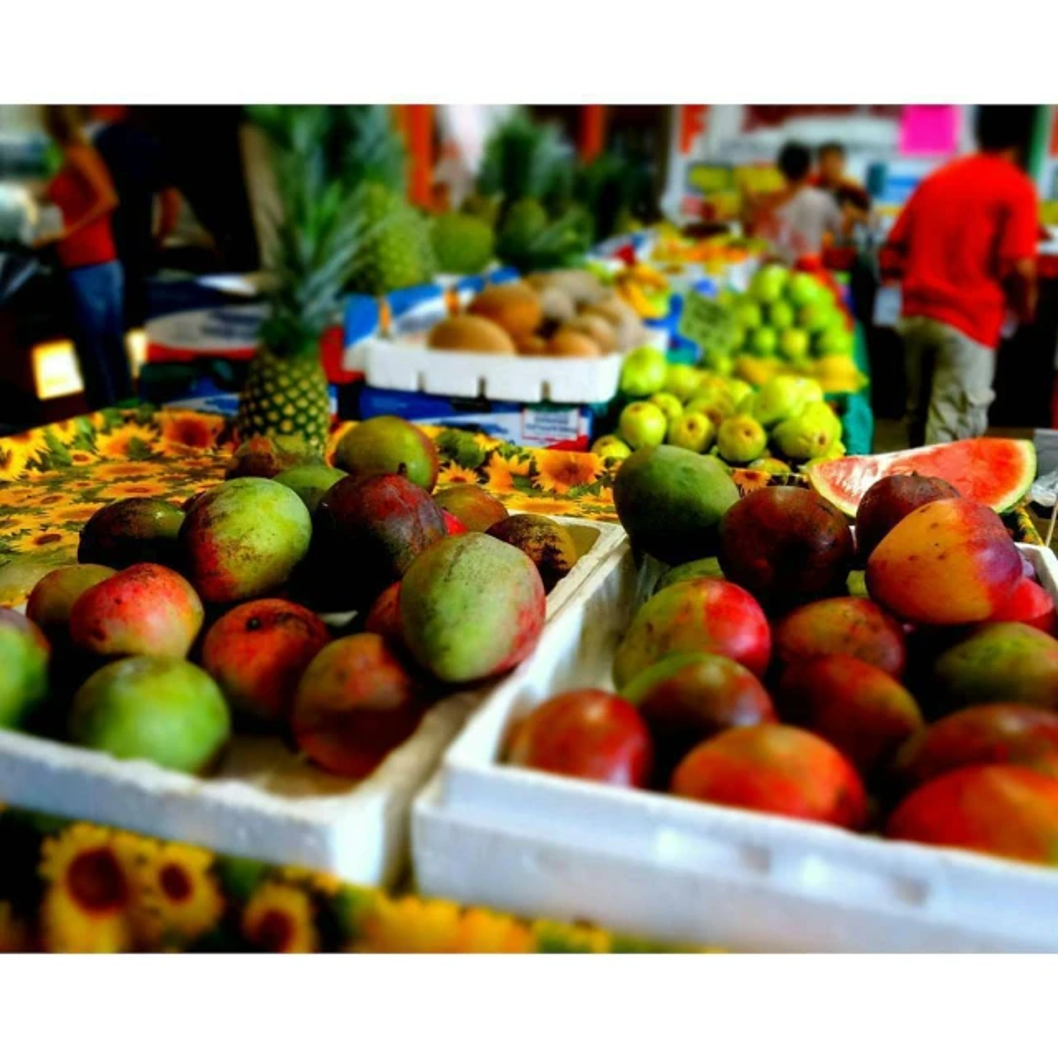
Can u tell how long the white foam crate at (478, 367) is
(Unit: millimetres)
approximately 429 mm

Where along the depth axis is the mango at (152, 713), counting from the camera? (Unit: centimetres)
approximately 105.4 cm

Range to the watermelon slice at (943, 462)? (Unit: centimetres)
approximately 146.2 cm

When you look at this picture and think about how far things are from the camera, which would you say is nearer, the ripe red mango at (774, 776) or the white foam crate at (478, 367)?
the ripe red mango

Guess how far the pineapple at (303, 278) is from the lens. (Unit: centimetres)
approximately 191.4 cm

